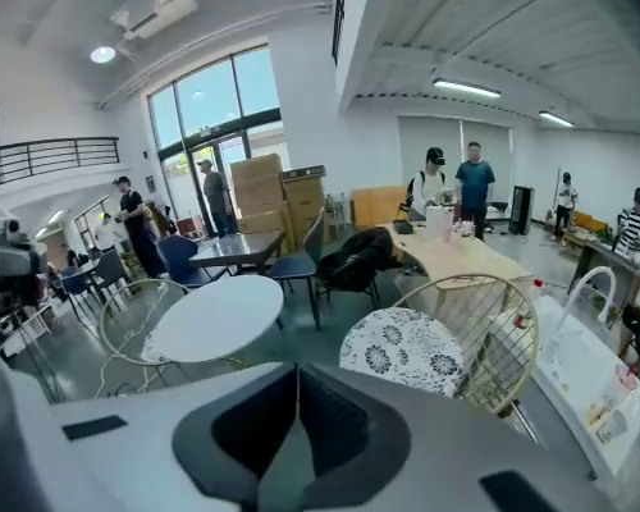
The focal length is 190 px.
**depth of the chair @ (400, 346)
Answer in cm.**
~62.1 centimetres

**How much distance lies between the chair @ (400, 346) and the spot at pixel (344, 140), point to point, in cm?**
~443.5 centimetres

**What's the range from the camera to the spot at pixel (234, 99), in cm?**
~370.8 centimetres

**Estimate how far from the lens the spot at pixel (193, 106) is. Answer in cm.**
~371.4 centimetres

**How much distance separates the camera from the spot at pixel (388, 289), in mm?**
~2107 millimetres

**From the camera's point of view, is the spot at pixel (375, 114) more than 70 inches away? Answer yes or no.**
yes

